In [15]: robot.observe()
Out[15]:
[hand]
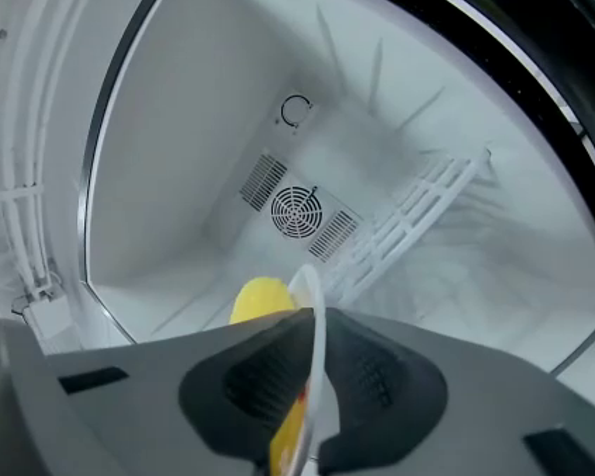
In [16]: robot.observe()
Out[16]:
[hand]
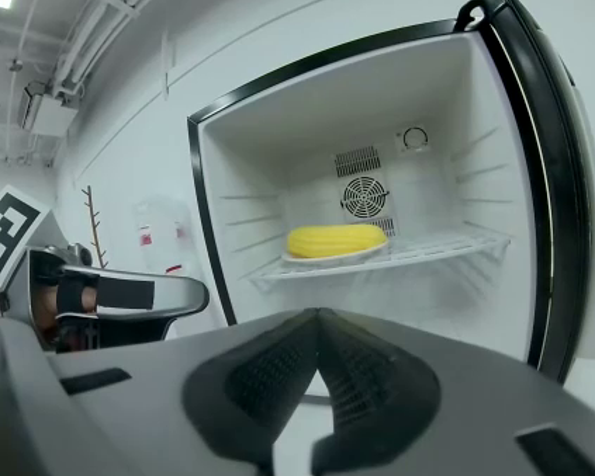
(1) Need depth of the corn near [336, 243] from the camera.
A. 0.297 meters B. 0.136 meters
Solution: A
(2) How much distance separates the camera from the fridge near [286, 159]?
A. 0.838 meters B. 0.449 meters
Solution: B
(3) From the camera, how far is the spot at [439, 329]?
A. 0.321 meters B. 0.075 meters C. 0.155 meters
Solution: A
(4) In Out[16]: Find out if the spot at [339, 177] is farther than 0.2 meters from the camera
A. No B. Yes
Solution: B
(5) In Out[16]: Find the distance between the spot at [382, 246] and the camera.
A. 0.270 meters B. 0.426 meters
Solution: A
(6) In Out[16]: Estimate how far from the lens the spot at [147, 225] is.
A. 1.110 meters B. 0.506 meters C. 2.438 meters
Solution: A
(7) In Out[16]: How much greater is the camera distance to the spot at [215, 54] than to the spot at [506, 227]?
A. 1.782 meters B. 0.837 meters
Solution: B
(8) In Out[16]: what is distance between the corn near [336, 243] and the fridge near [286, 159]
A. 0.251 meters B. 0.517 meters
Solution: A
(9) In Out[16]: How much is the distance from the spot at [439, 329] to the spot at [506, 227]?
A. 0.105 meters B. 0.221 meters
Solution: B
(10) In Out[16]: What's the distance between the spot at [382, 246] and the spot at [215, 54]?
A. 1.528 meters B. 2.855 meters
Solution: A
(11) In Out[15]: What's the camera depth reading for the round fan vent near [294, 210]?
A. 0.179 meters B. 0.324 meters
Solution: B
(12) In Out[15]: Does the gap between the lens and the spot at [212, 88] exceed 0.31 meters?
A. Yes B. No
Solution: B
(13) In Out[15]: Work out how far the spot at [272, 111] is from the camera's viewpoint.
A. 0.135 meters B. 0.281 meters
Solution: B
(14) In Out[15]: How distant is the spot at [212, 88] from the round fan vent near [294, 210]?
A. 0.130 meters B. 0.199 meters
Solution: B
